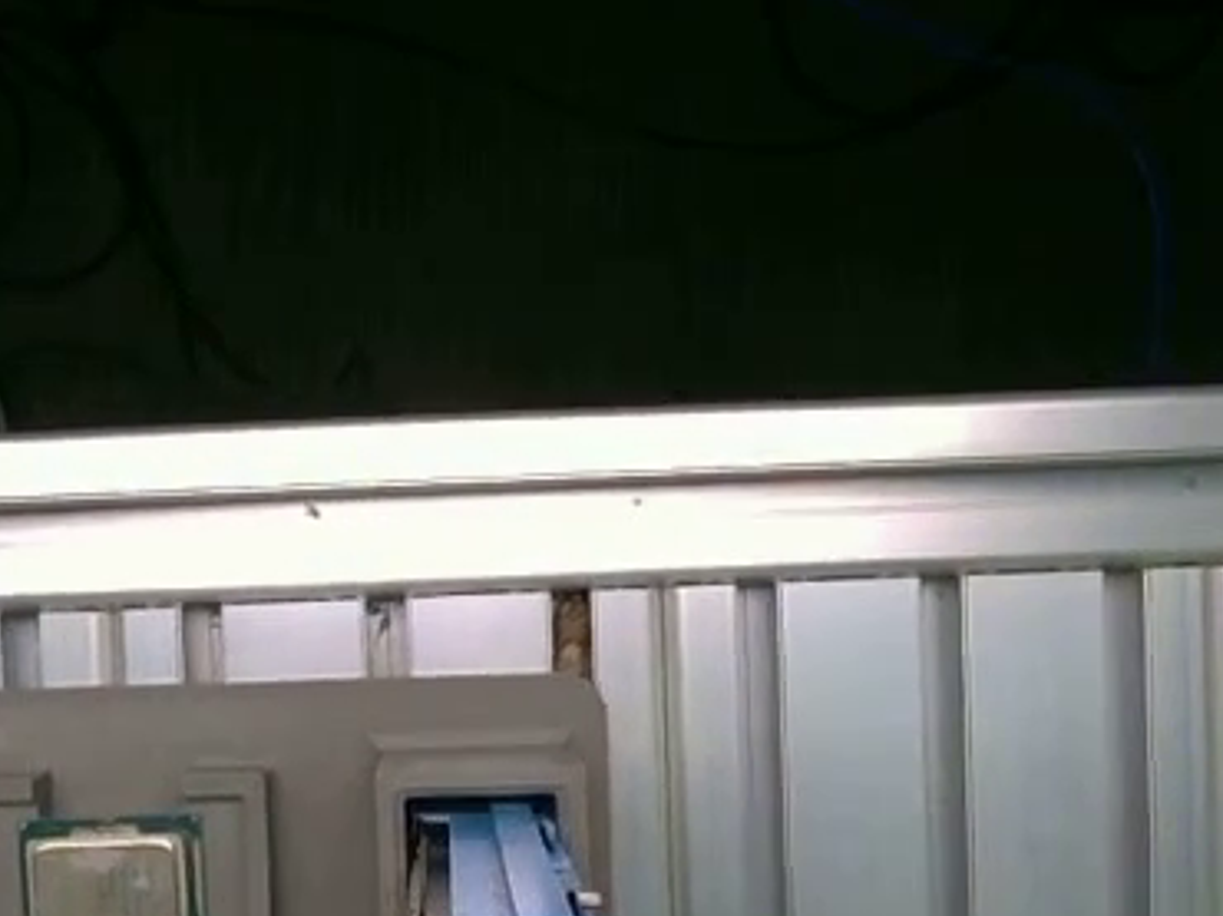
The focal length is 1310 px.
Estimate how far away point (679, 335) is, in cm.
112.8
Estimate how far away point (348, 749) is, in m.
0.278
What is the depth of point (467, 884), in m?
0.187
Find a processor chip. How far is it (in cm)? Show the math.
Position in the image: (110, 884)
Opposite edges: (28, 911), (200, 907)
Span in pixels = √((200 − 28)² + (911 − 907)²) = 172 px
Physical span ≈ 3.6 cm
Distance = focal length × physical span ÷ span in pixels = 1310 × 3.6 ÷ 172 = 27.4 cm
